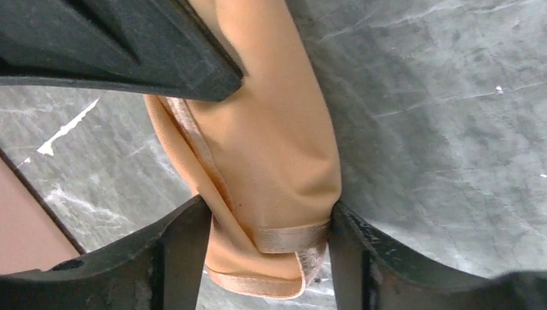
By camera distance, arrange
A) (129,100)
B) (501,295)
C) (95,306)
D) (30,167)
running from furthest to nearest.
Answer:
(30,167), (129,100), (95,306), (501,295)

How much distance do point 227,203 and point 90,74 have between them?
64mm

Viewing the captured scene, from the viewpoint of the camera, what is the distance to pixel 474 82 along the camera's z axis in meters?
0.106

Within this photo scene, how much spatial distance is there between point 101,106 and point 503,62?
195 mm

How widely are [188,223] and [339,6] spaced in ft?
0.291

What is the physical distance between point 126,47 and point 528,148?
13.2cm

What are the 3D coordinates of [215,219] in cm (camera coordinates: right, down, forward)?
(-2.2, 2.5, 13.3)

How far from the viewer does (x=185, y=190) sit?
19.6 centimetres

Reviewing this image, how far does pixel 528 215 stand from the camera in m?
0.114

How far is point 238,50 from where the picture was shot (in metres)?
0.110

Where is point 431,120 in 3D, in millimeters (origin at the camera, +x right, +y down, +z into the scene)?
(54, -12, 117)

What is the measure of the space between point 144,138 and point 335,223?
12.4cm

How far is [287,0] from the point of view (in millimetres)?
124

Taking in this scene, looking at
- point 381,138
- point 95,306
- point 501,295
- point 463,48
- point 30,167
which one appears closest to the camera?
point 501,295

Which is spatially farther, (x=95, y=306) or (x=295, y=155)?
(x=295, y=155)

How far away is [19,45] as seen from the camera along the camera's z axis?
0.109 m

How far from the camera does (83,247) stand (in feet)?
0.958

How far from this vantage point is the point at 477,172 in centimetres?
11.7

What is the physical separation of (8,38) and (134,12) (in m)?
0.040

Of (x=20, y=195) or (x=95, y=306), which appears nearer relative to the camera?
(x=95, y=306)

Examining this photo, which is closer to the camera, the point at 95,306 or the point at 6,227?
the point at 95,306

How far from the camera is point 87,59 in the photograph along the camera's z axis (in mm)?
114

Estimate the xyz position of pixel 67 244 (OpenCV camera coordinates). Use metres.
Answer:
(-0.170, 0.074, 0.287)
